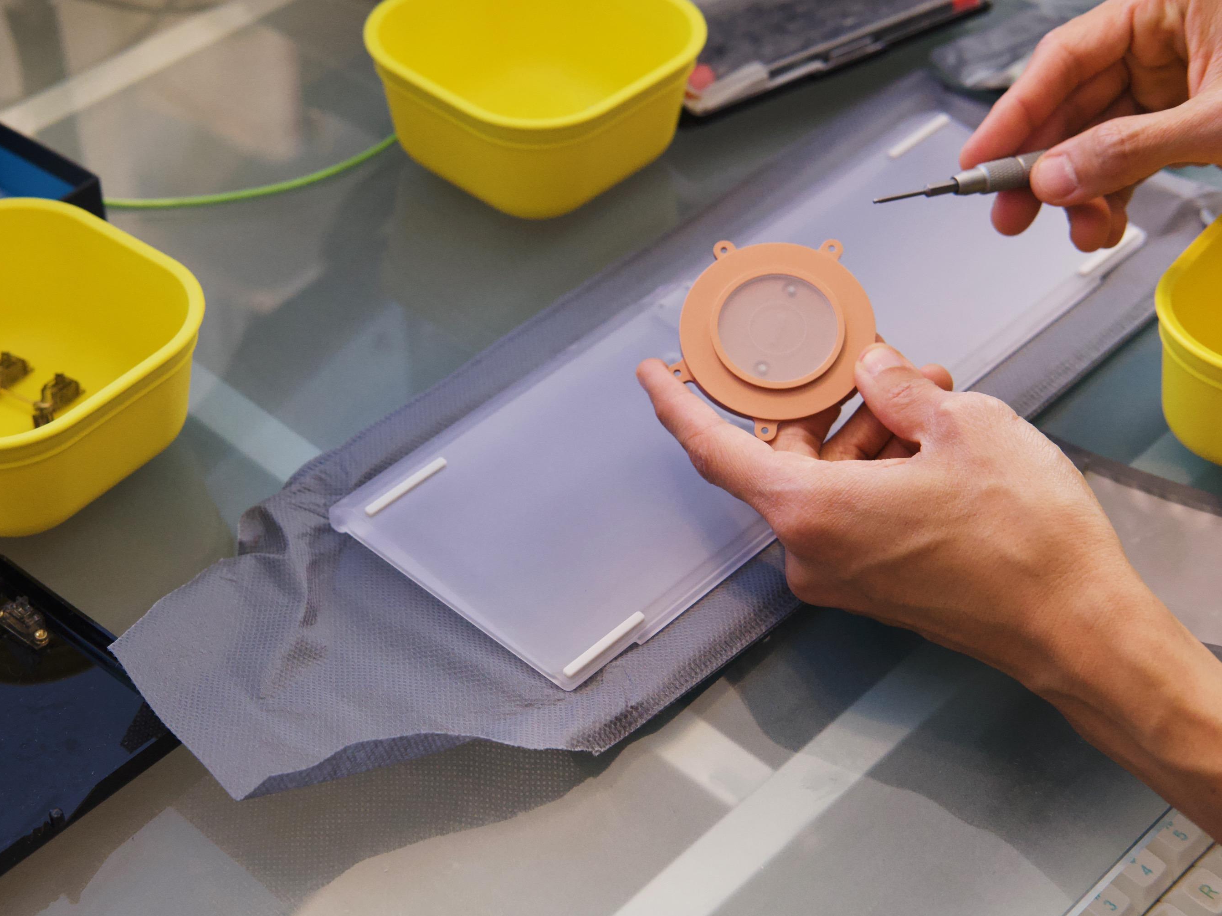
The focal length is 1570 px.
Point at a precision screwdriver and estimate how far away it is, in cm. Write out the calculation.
Pixel: (979, 179)
Edge pixels: (873, 202), (1043, 155)
Size in pixels = √((1043 - 873)² + (202 - 155)²) = 176 px
True size ≈ 6.0 cm
Distance = focal length · true size / size in pixels = 1570 · 6.0 / 176 = 53.5 cm
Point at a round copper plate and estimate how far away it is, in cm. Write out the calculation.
Pixel: (774, 331)
Edge pixels: (678, 378), (861, 288)
Size in pixels = √((861 - 678)² + (378 - 288)²) = 204 px
True size ≈ 6.6 cm
Distance = focal length · true size / size in pixels = 1570 · 6.6 / 204 = 50.8 cm
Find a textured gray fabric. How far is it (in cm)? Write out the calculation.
Pixel: (419, 665)
Edge pixels: (180, 733), (1144, 187)
Size in pixels = √((1144 - 180)² + (733 - 187)²) = 1108 px
True size ≈ 35.0 cm
Distance = focal length · true size / size in pixels = 1570 · 35.0 / 1108 = 49.6 cm
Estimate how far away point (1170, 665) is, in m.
0.447
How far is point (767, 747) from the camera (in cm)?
48.8
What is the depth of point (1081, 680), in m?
0.456
